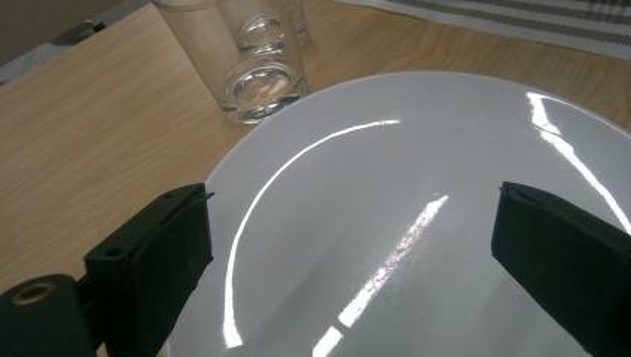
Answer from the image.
[request] Distance from camera to the spot at (149, 94): does it exceed 20 cm? Answer yes or no.
[reply] yes
[request] Which is farther from the spot the photo was taken from, the spot at (543, 317) or the spot at (335, 104)?
[reply] the spot at (335, 104)
[request] dist the spot at (426, 198) to the spot at (103, 119)?
[reply] 36.4 cm
